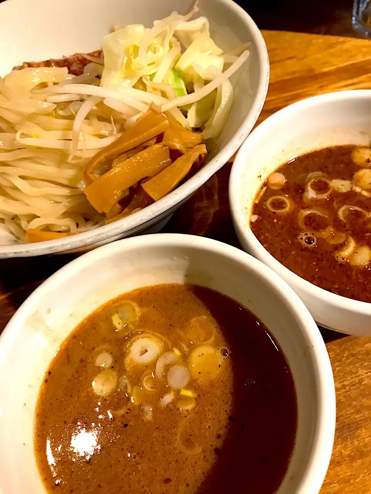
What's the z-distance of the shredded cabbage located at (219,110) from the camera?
The camera sees the shredded cabbage located at (219,110) at a depth of 43.8 cm.
